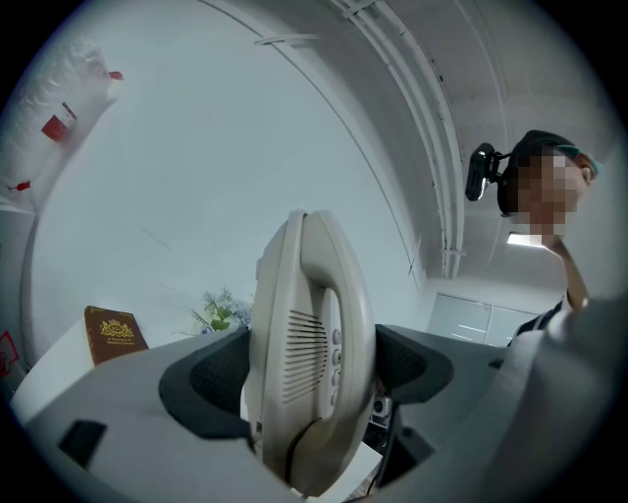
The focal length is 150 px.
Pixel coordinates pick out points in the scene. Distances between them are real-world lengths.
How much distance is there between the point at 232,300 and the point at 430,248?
3106 millimetres

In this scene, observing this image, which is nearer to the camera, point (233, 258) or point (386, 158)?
point (233, 258)

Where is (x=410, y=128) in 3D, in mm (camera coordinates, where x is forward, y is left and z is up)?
(1190, -1099, 1399)

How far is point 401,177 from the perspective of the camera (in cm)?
141.5

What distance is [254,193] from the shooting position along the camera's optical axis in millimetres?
517

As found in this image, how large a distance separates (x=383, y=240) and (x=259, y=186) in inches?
40.24

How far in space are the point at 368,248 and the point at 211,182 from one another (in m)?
0.973

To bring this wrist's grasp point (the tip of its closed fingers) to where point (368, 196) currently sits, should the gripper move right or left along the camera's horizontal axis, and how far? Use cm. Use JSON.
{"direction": "right", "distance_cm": 38.6}

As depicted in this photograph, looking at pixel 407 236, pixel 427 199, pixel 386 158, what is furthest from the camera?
pixel 427 199

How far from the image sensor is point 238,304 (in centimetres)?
38.8

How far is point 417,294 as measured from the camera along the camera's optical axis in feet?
7.050

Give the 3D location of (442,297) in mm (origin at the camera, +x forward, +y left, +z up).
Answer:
(2224, -2450, -848)

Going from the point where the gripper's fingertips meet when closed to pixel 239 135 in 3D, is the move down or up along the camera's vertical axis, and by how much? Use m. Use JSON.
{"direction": "up", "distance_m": 0.504}

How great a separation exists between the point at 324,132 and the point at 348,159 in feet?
0.754

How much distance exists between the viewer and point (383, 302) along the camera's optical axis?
1.263 m

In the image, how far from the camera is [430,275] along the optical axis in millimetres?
2527

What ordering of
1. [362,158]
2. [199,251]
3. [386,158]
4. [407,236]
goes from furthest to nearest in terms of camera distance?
[407,236]
[386,158]
[362,158]
[199,251]

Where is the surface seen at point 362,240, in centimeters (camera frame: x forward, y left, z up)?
(96.2, -33.3, 8.3)

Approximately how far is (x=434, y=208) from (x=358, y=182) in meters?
1.785

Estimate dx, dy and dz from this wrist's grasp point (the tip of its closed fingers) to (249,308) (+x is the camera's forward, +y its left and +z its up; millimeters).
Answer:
(289, 192, -112)

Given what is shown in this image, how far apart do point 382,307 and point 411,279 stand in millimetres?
904

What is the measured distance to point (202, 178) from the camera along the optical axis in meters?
0.398

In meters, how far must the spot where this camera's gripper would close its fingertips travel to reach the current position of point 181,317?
0.451

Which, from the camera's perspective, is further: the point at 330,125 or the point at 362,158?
the point at 362,158

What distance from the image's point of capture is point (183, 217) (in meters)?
0.379

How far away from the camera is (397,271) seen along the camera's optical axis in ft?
4.711
